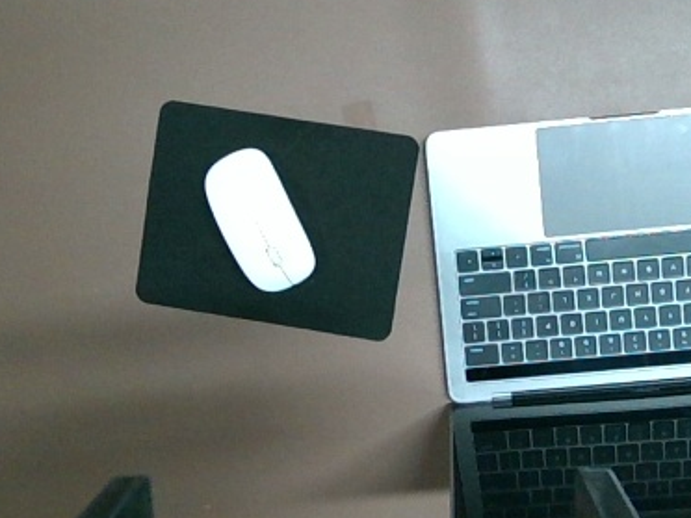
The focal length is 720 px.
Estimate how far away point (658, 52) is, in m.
0.545
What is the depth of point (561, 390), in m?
0.554
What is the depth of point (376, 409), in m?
0.566
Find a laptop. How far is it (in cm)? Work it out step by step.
Location: (623, 255)
Opposite edges: (624, 115), (648, 387)
Size in the image = √((648 - 624)² + (387 - 115)²) = 273 px
Physical size ≈ 20.9 cm
Depth = focal length × physical size / size in the image = 720 × 20.9 / 273 = 55.1 cm
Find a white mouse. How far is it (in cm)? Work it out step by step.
Location: (251, 208)
Opposite edges: (225, 155), (291, 287)
Size in the image = √((291 - 225)² + (287 - 155)²) = 148 px
Physical size ≈ 11.1 cm
Depth = focal length × physical size / size in the image = 720 × 11.1 / 148 = 54.0 cm
